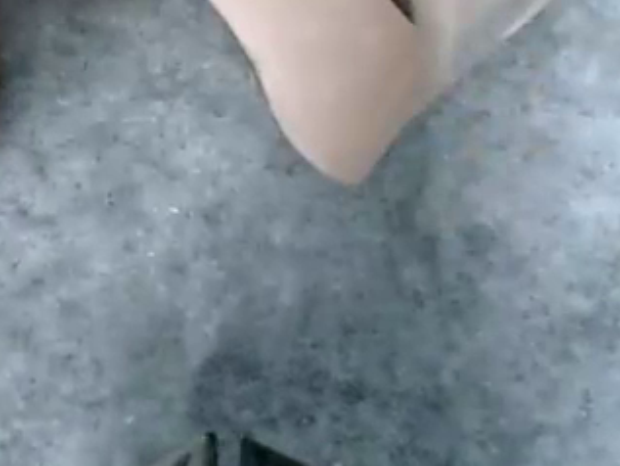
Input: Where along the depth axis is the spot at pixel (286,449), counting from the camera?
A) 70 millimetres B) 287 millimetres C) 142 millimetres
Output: C) 142 millimetres
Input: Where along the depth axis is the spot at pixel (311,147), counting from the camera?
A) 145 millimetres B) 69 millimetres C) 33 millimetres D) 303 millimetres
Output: A) 145 millimetres
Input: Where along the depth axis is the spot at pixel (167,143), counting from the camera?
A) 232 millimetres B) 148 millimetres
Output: B) 148 millimetres
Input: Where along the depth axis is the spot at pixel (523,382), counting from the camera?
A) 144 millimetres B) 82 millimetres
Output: A) 144 millimetres
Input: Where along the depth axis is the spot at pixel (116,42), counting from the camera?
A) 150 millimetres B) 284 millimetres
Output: A) 150 millimetres
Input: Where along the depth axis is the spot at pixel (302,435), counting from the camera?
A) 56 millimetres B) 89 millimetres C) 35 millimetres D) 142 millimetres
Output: D) 142 millimetres
